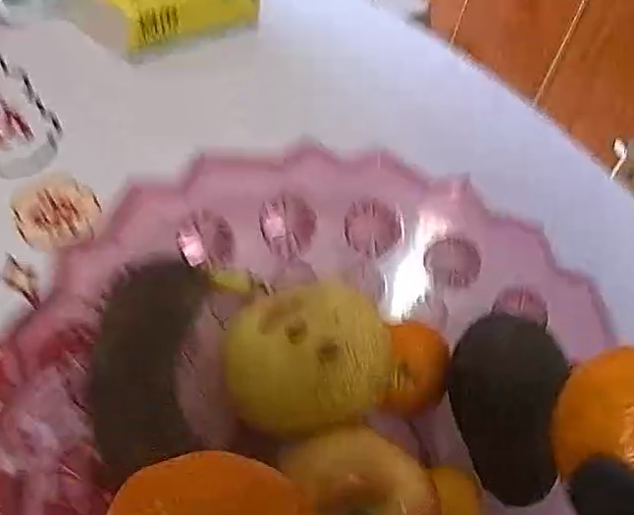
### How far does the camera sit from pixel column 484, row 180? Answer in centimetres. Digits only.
43.2

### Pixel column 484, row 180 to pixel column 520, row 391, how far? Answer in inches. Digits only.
9.2

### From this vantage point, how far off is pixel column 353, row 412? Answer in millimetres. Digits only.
216

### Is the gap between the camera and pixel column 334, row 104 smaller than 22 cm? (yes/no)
No

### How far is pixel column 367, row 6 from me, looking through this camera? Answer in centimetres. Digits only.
58.8

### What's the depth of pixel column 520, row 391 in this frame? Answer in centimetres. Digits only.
23.0

